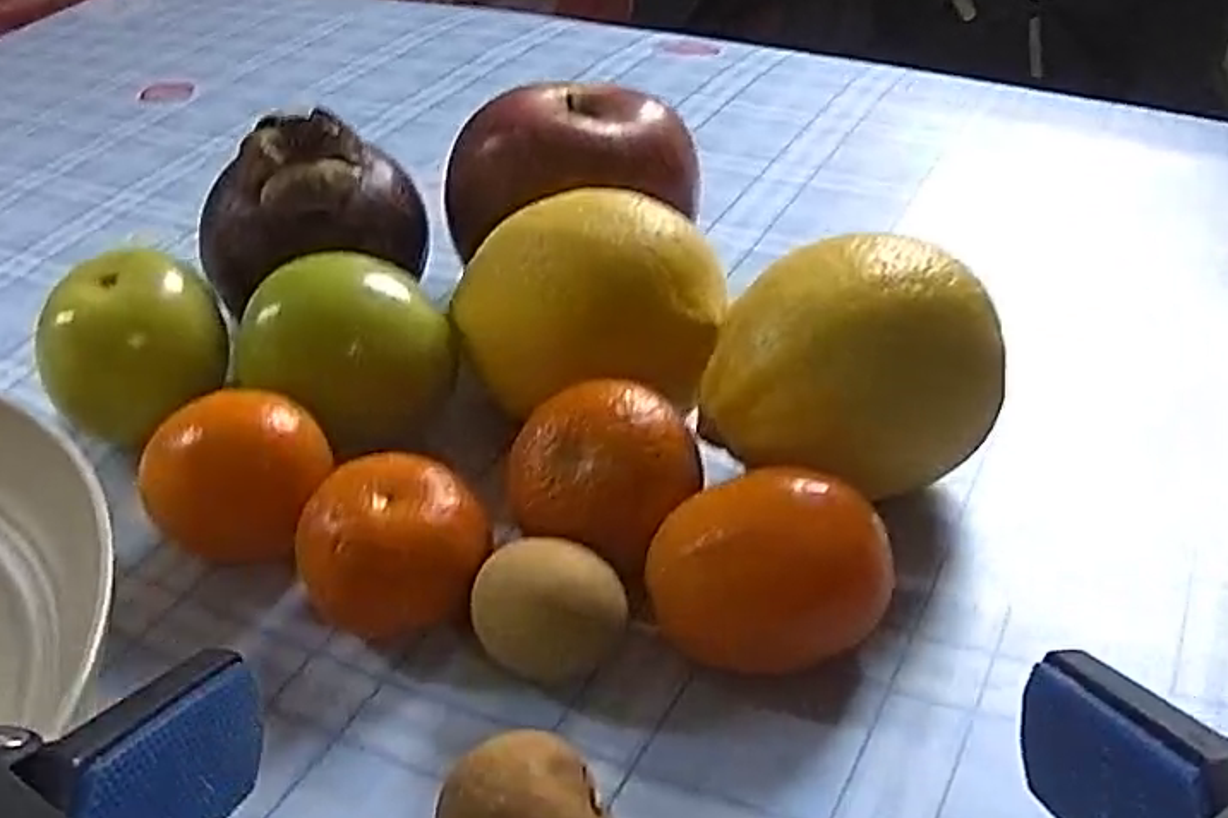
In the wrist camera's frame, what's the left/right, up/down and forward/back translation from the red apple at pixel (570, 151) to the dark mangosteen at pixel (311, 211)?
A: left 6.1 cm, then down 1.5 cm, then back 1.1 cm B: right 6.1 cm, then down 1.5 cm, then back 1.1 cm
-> A
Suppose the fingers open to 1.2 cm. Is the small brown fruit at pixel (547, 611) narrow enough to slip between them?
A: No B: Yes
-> A
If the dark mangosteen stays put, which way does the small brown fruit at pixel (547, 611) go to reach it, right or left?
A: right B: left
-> B
